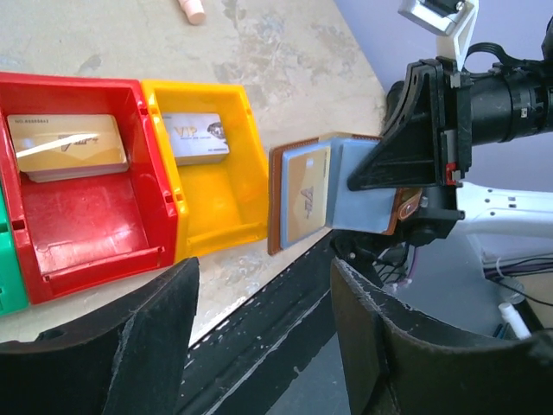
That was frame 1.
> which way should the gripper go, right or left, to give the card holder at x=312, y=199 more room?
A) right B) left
B)
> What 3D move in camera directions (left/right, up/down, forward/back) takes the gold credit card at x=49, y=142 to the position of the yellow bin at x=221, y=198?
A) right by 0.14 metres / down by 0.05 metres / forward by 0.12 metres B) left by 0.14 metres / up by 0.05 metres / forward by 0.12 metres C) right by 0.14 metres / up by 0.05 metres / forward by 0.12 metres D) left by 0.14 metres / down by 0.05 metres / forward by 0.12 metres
A)
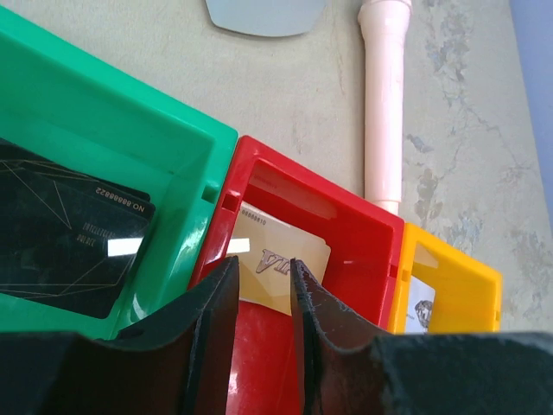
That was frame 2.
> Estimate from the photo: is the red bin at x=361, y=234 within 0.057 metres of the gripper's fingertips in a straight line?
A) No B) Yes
A)
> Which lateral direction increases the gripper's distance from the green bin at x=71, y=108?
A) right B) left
A)
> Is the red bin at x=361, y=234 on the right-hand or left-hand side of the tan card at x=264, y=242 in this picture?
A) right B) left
A)
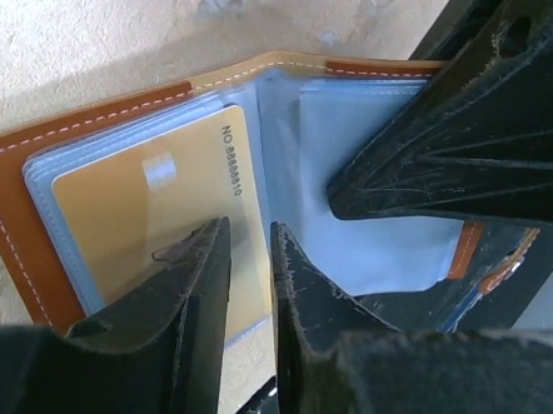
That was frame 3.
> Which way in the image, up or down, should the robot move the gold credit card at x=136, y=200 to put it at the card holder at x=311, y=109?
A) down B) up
B)
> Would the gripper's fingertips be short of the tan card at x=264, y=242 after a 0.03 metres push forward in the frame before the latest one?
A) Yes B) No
A)
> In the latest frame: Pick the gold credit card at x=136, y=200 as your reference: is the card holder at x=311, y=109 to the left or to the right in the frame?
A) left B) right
B)
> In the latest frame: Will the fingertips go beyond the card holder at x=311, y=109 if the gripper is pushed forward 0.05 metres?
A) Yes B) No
A)
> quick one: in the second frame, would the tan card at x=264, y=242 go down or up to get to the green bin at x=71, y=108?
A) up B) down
A)
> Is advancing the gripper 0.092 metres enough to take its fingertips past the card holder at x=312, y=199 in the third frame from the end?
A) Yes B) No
B)
